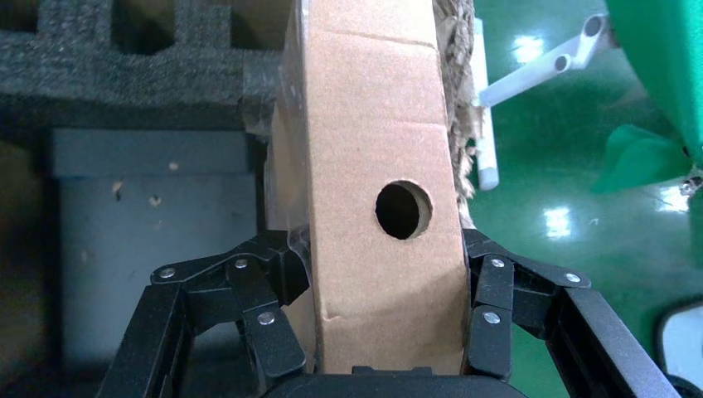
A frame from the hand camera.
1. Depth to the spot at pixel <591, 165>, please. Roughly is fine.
132 centimeters
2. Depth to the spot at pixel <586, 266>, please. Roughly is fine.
131 centimeters
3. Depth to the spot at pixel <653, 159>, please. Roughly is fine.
61 centimeters
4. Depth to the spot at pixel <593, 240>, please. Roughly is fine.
132 centimeters
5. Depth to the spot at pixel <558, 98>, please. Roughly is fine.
128 centimeters
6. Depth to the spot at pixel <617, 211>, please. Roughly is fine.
136 centimeters
